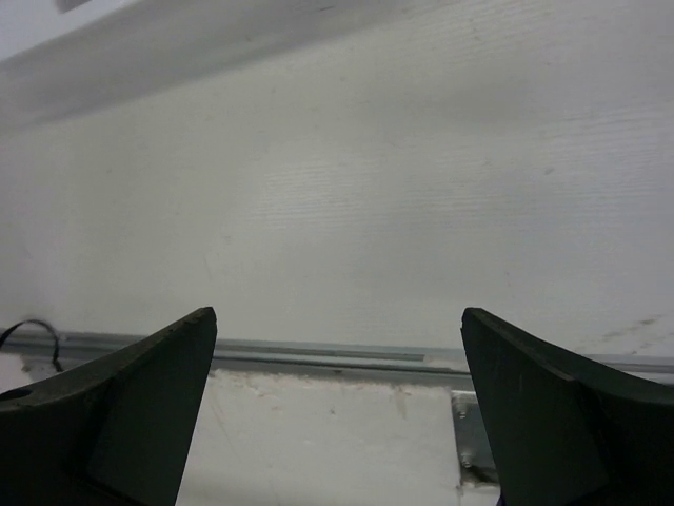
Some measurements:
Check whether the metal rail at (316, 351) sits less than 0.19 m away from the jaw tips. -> no
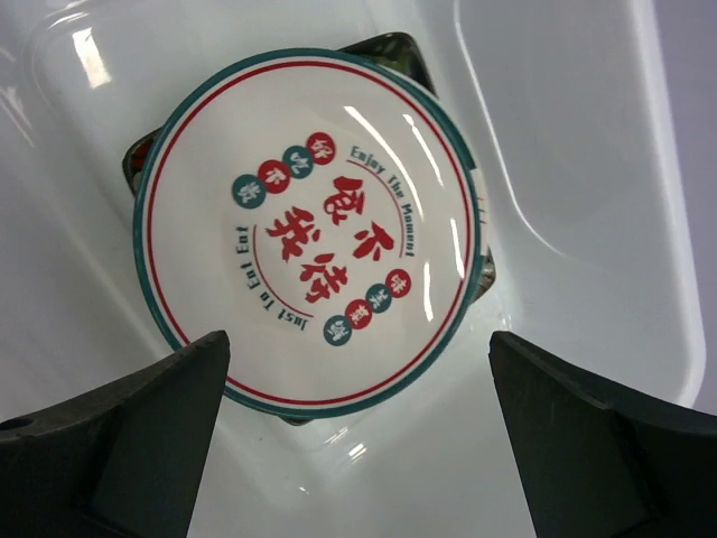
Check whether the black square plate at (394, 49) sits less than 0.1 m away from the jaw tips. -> no
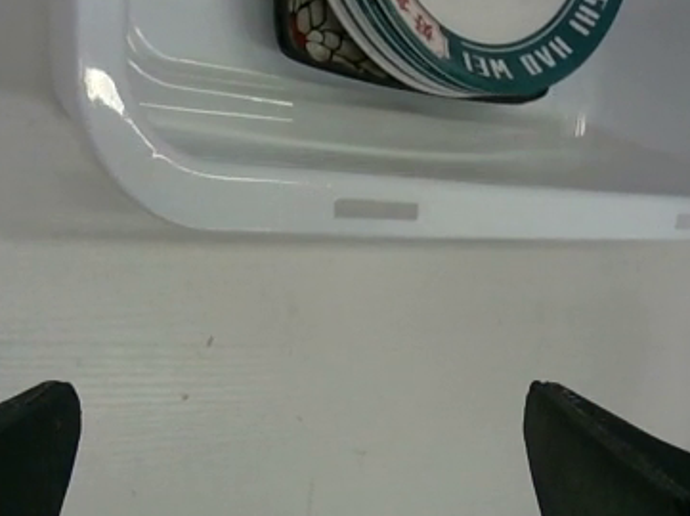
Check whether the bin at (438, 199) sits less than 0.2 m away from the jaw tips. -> yes
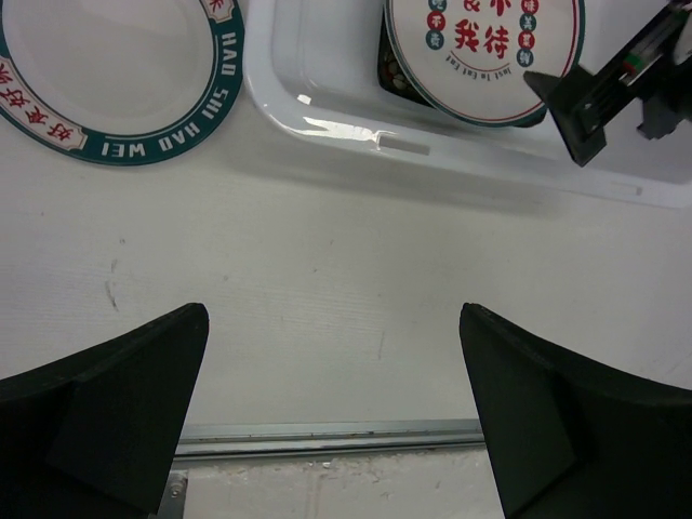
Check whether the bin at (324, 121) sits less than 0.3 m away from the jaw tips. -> yes
